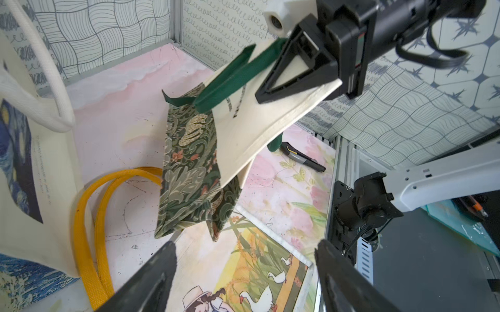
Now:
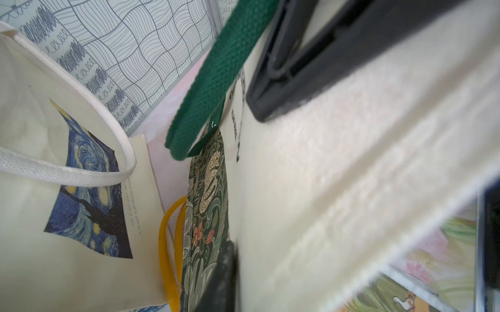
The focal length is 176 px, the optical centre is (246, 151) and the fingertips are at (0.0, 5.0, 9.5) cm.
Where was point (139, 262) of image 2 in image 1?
[48, 229]
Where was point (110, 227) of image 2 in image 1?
[22, 182]
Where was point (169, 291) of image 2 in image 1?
[82, 264]
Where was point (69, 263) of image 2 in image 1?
out of view
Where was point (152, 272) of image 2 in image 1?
[62, 244]
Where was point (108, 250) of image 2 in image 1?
[20, 204]
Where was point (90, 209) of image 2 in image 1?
[14, 151]
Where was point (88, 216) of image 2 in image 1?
[12, 157]
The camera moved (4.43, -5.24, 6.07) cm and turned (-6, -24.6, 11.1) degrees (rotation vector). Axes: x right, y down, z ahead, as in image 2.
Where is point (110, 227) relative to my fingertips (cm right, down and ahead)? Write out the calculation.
In image 1: (22, 182)
Lens distortion: small
With the camera's turn undone = (22, 182) rotated by (6, 24.6, -11.1) degrees = (162, 180)
Shift in x = 162 − 110 = 52 px
Pixels from centre = 162 − 246 = -84 px
Depth = (focal length × move right − pixels from centre × move ahead) ÷ shift = (176 × 4.43 − (-84) × 6.07) ÷ 52 = (779.68 − (-509.88)) ÷ 52 = 1289.56 ÷ 52 = 24.8 cm
Right of the camera ≈ -19.2 cm
Down from the camera ≈ 10.0 cm
From the fingertips = (right, down, depth) − fingertips = (-19.2, 10.0, 24.8) − (0.0, 5.0, 9.5) = (-19.2, 5.0, 15.3) cm
Would the fingertips close on that exact spot? no
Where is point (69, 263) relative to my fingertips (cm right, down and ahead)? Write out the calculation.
In image 1: out of view, so can't triangulate
Depth ≈ 16.5 cm
Right of the camera ≈ -16.7 cm
Down from the camera ≈ 9.9 cm
From the fingertips = (right, down, depth) − fingertips = (-16.7, 9.9, 16.5) − (0.0, 5.0, 9.5) = (-16.7, 4.9, 7.0) cm
Would the fingertips close on that exact spot? no
